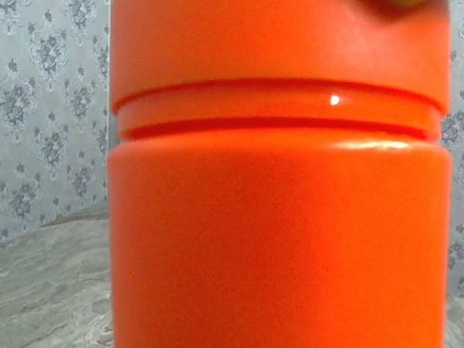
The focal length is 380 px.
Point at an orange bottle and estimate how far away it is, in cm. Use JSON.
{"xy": [275, 276], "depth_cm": 4.4}
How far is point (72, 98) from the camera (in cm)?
56.1
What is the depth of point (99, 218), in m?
0.583
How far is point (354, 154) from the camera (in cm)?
4.4
